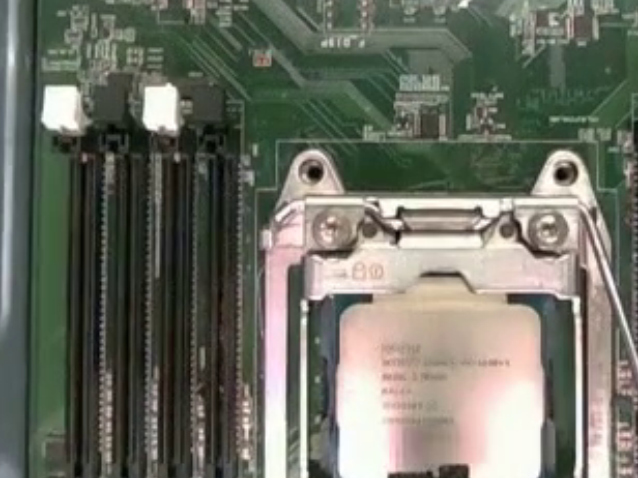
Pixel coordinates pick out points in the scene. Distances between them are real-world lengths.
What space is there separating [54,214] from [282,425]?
2.68 inches

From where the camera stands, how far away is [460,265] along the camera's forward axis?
0.174 m

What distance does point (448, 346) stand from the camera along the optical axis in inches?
6.84

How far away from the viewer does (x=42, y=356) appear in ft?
0.615

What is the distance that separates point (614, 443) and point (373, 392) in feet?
0.178

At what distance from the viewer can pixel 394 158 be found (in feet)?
0.595

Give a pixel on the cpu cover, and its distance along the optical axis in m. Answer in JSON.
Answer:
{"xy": [297, 383], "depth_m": 0.183}

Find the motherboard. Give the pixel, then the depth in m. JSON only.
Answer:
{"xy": [411, 3], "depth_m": 0.180}

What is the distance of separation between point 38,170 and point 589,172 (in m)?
0.122

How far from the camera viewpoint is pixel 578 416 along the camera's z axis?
6.83 inches

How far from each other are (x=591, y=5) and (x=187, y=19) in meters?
0.090

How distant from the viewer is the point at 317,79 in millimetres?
182

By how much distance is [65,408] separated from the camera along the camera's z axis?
0.188m

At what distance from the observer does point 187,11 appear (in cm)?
18.4

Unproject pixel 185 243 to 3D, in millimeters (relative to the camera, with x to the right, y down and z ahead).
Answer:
(-29, 1, 183)

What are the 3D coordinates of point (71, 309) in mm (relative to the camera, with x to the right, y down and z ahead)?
(-54, 15, 186)
